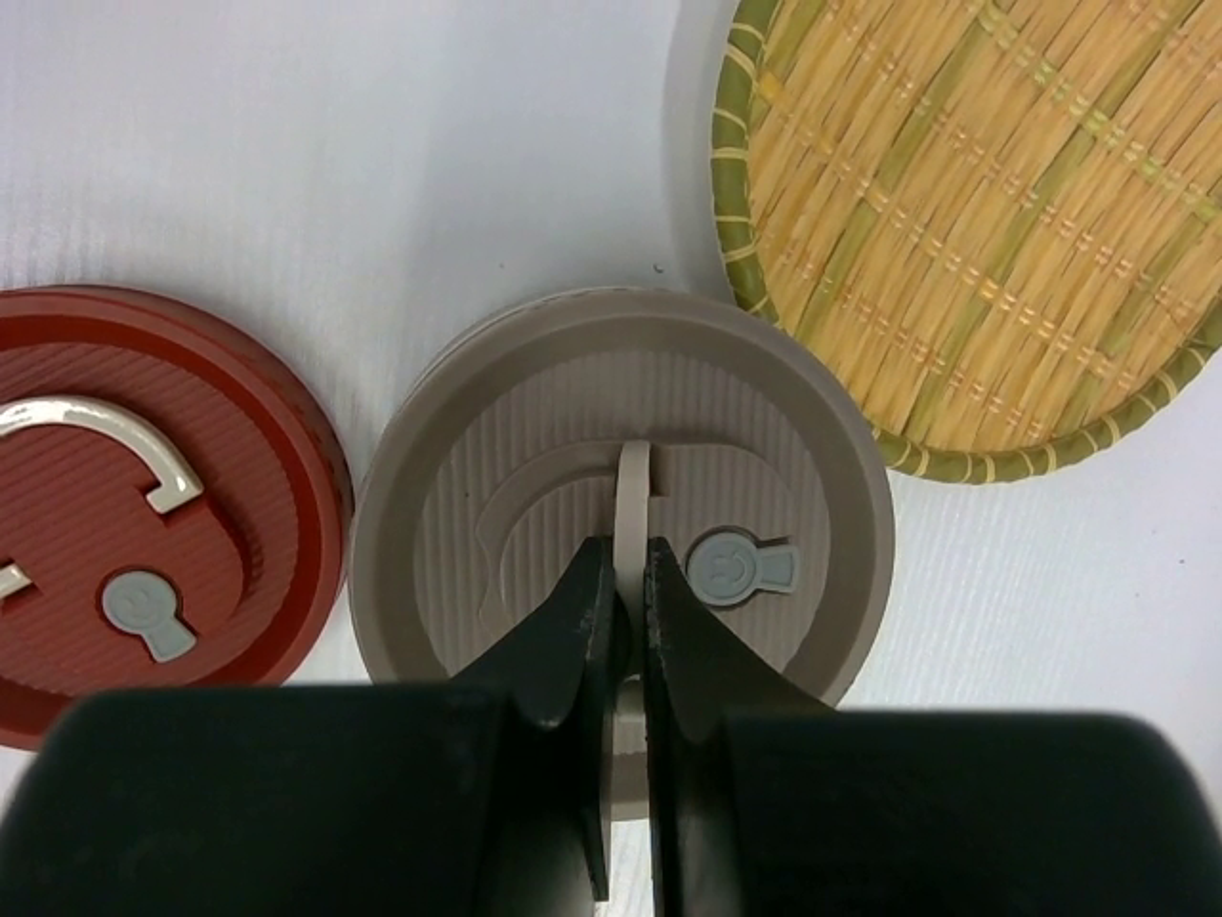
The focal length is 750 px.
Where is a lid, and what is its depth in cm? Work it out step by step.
Pixel: (499, 459)
Edges: (368, 478), (891, 504)
Apparent size = √((891 − 368)² + (504 − 478)²) = 524 px
Physical size ≈ 10.6 cm
Depth = focal length × physical size ÷ apparent size = 750 × 10.6 ÷ 524 = 15.2 cm
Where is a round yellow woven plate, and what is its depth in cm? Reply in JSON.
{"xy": [969, 190], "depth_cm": 20.8}
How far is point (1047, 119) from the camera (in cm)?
20.7
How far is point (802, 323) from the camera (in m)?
0.197
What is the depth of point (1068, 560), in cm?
25.8
